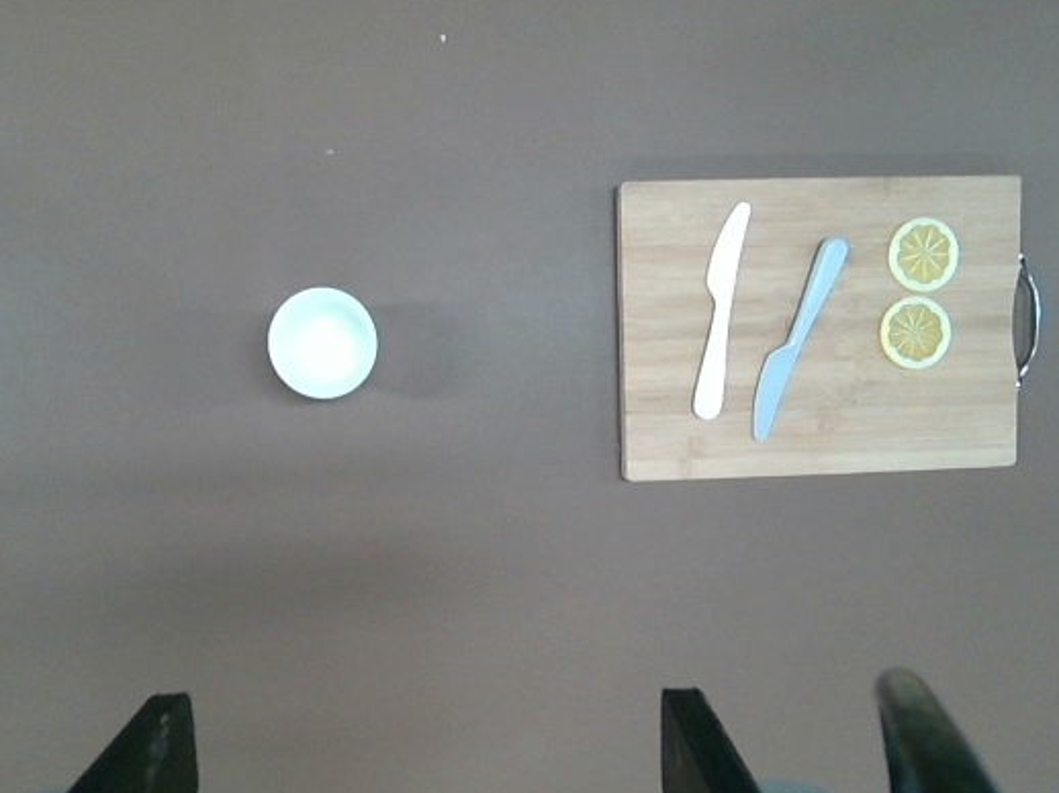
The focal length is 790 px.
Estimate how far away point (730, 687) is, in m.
0.672
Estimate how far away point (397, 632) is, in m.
0.656
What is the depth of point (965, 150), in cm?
64.2
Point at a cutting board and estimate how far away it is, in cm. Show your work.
Position in the image: (857, 411)
Edges: (621, 331), (1011, 323)
Span in pixels = √((1011 − 621)² + (331 − 323)²) = 390 px
True span ≈ 32.8 cm
Depth = focal length × true span ÷ span in pixels = 790 × 32.8 ÷ 390 = 66.4 cm
